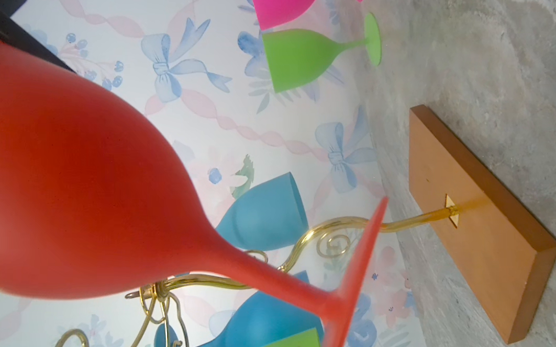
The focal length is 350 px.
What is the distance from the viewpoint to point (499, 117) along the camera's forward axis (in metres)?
0.259

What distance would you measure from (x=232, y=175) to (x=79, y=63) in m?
0.387

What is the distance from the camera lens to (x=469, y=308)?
0.401 metres

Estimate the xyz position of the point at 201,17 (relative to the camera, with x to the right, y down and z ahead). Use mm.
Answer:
(-158, -315, 784)

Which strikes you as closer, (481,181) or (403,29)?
(481,181)

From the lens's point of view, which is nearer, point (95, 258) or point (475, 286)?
point (95, 258)

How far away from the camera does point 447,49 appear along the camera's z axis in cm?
31.6

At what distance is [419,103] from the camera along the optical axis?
0.413 m

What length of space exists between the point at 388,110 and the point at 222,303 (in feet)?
1.561

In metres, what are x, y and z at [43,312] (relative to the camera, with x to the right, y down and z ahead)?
(-0.450, 0.255, 0.759)

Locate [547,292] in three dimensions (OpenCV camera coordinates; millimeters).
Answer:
(208, 86, 247)

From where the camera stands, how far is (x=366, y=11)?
53.5 centimetres

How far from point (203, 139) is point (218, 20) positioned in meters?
0.247

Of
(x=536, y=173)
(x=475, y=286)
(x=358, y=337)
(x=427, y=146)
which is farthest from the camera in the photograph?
(x=358, y=337)

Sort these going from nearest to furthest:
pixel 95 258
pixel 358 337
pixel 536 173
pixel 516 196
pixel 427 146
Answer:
pixel 95 258 < pixel 536 173 < pixel 516 196 < pixel 427 146 < pixel 358 337

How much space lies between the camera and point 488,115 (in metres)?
0.272

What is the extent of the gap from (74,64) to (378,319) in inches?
31.32

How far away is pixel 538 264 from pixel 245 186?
1.880 feet

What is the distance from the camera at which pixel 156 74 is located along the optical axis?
781 mm

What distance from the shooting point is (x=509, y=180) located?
264 mm

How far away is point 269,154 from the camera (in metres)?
0.745

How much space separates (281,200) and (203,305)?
1.328 ft

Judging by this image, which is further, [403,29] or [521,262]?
[403,29]
